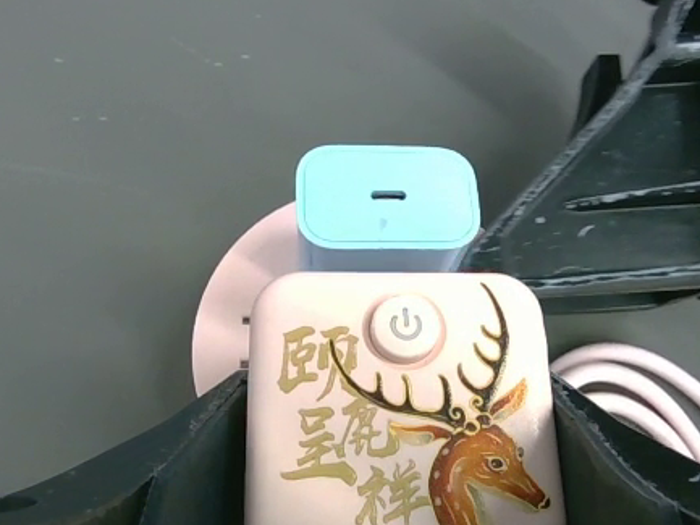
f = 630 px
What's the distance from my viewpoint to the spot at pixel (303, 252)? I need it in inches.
I'd say 5.5 inches.
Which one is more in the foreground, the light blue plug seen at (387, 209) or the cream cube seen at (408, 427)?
The cream cube, it seems.
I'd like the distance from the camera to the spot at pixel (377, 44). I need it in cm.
28.3 centimetres from the camera.
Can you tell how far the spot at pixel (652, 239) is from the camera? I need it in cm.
Estimated at 16.1 centimetres.
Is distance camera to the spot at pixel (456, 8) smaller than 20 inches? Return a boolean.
True
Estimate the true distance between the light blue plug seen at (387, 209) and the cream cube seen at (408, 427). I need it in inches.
They're about 2.0 inches apart.
